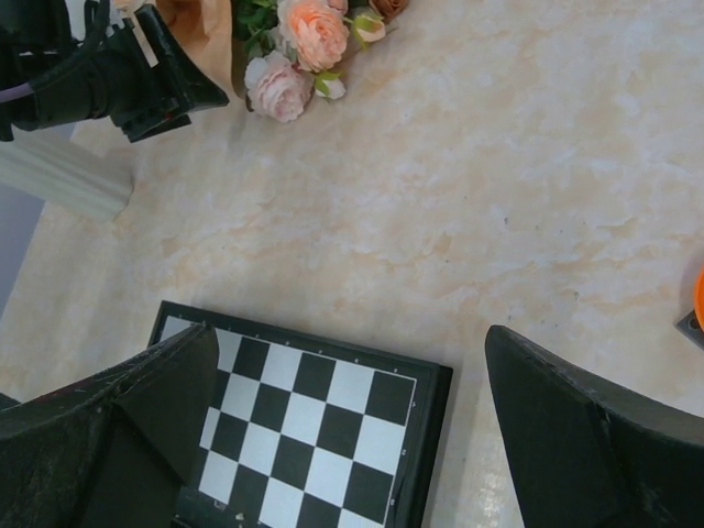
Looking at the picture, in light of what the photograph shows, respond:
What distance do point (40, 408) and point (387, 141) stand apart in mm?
437

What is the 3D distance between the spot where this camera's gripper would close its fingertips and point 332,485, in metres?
0.264

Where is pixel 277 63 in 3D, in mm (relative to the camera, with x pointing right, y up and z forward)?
(-78, 212, 503)

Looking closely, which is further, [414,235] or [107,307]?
[107,307]

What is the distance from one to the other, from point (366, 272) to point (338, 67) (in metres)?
0.253

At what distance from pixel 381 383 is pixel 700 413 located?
8.49 inches

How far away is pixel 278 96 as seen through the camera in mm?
511

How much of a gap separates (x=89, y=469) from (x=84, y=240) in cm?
69.6

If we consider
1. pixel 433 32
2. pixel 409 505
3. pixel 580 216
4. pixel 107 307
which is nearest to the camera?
pixel 409 505

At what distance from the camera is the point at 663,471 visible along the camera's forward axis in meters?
0.061

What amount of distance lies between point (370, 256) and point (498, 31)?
0.254 meters

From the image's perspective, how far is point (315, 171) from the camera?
51.7 centimetres

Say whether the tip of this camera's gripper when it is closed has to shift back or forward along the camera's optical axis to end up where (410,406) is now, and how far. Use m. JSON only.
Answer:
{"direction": "forward", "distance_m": 0.206}

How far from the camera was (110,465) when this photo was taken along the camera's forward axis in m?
0.085

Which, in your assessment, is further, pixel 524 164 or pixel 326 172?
pixel 326 172

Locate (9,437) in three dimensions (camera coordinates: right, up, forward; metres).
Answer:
(-0.046, -0.023, 0.064)

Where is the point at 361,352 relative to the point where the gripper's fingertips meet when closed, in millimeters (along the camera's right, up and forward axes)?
(9, -51, 238)

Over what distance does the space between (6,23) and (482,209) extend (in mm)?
393

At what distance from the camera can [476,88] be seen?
453mm

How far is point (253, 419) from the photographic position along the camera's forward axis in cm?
41.7

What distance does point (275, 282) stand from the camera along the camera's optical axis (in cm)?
49.9

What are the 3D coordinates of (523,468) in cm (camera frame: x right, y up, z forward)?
(4.2, -5.0, 11.4)

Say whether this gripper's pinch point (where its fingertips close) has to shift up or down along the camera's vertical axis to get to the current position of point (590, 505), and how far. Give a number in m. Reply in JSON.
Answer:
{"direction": "down", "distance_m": 0.021}

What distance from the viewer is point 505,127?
0.427 meters

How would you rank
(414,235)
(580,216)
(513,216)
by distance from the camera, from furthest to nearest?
(414,235) → (513,216) → (580,216)

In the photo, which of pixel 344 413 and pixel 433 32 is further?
pixel 433 32

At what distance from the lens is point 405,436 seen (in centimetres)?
35.1
